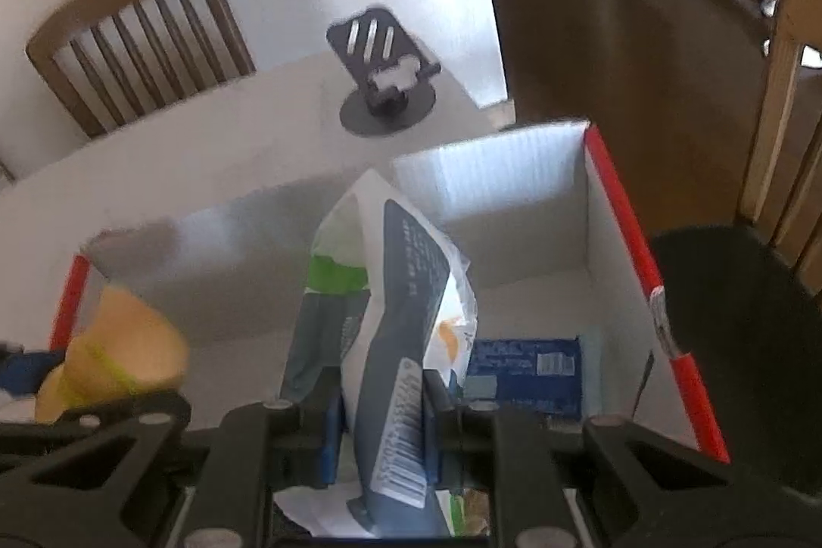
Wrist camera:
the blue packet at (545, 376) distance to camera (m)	0.268
